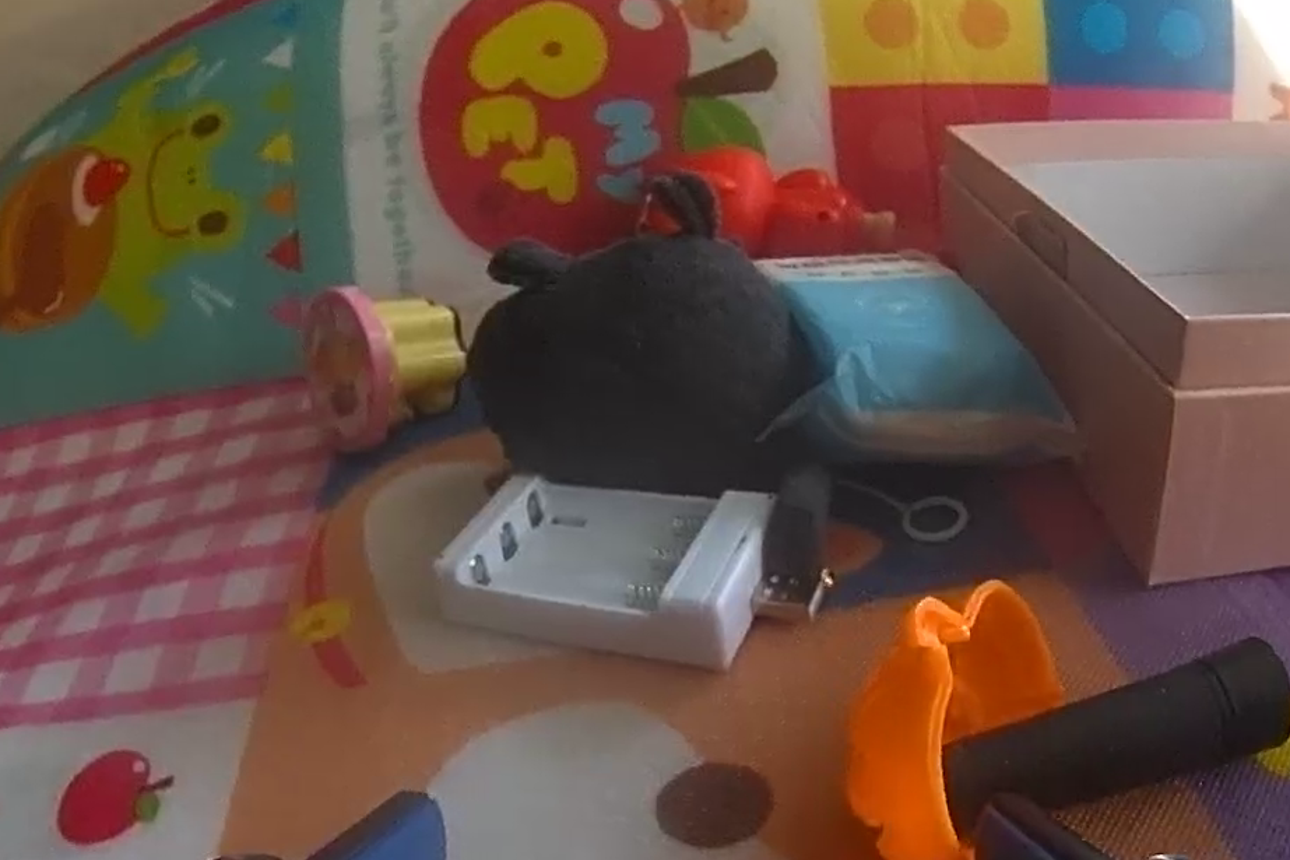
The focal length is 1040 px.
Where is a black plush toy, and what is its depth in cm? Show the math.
Location: (643, 361)
Edges: (494, 431), (784, 303)
Apparent span = sqrt((784 - 494)**2 + (431 - 303)**2) = 317 px
Physical span ~ 8.5 cm
Depth = focal length * physical span / apparent span = 1040 * 8.5 / 317 = 27.9 cm
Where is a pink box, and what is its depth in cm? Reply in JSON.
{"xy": [1279, 323], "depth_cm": 19.9}
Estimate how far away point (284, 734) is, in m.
0.23
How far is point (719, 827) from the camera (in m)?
0.20
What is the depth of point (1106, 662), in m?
0.22
